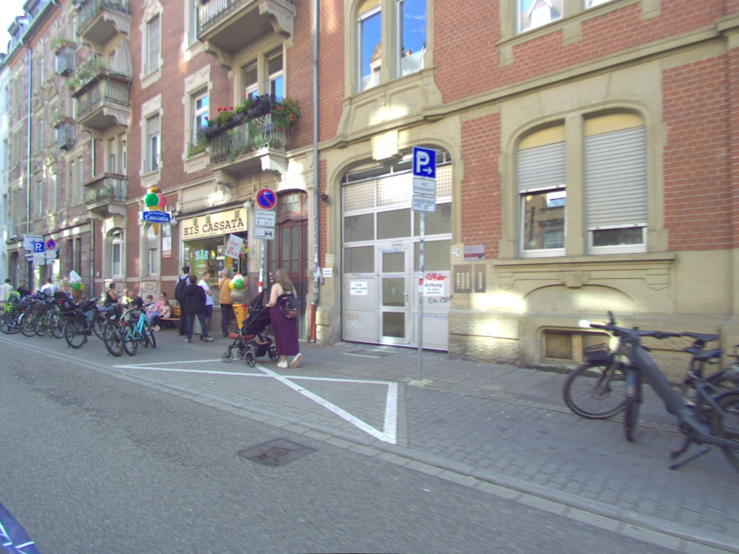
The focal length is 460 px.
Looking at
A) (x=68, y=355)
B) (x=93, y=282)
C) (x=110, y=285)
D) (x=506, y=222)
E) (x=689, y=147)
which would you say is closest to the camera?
(x=689, y=147)

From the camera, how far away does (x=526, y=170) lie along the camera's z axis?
771 centimetres

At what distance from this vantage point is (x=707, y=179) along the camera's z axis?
6039mm

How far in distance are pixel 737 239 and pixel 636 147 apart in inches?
69.4

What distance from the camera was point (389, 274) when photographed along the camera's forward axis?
950cm

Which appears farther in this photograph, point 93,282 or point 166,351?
point 93,282

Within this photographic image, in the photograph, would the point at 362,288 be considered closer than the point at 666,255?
No

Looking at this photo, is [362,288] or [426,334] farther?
[362,288]

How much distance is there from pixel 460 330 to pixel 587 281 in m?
2.16

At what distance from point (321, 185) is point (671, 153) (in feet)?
21.8

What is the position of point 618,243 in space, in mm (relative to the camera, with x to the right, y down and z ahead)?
(3631, -469, 6871)

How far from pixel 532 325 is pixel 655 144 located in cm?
298

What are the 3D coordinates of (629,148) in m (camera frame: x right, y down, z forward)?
(3.75, -1.80, 6.79)

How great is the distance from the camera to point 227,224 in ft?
42.2

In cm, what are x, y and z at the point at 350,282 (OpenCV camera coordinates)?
(-43, 11, 1019)

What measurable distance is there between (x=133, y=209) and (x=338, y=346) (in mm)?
11418

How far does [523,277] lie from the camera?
24.5ft

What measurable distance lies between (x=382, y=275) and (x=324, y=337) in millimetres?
1944

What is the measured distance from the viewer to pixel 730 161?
231 inches

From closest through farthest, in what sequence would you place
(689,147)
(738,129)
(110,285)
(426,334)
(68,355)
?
(738,129)
(689,147)
(426,334)
(68,355)
(110,285)

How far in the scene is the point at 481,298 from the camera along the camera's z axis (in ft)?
26.2

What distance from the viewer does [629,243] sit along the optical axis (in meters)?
6.78

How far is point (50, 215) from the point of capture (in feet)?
77.4
